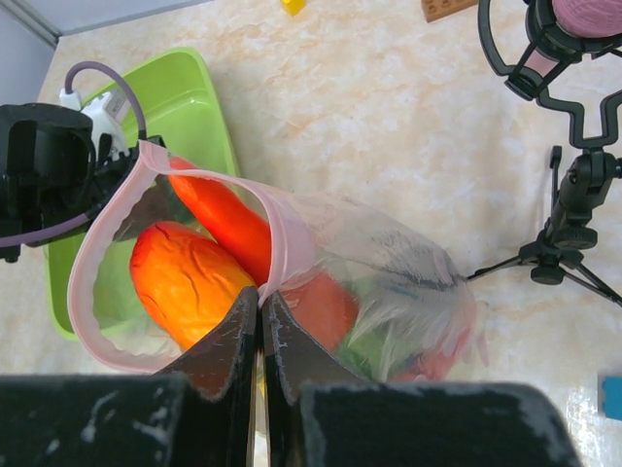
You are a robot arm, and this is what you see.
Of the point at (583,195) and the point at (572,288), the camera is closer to the point at (583,195).
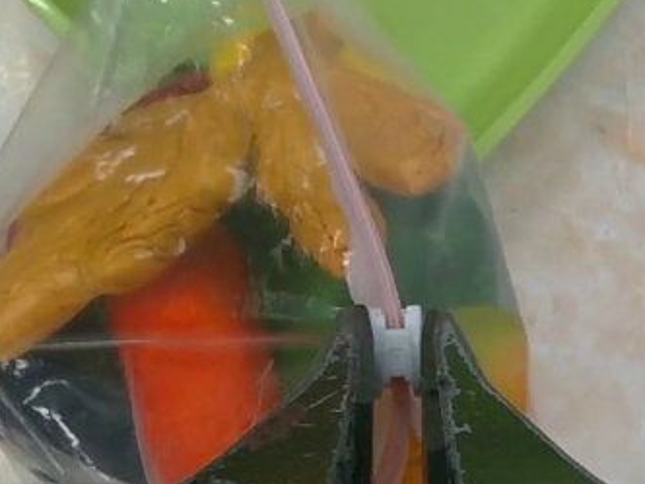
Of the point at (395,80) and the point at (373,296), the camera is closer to the point at (373,296).
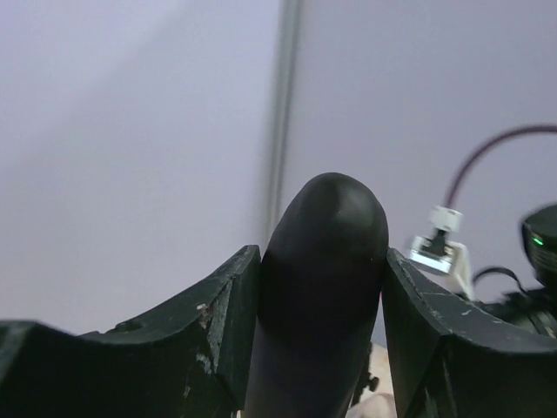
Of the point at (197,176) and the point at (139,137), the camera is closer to the point at (139,137).
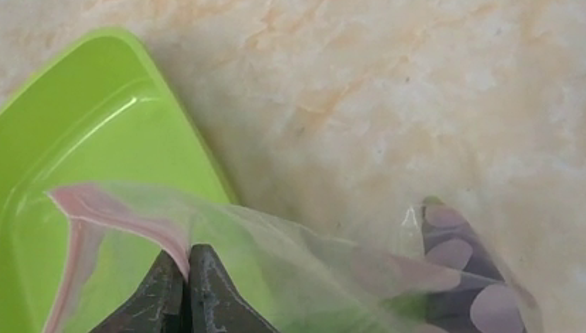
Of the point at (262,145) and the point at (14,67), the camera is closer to the point at (262,145).
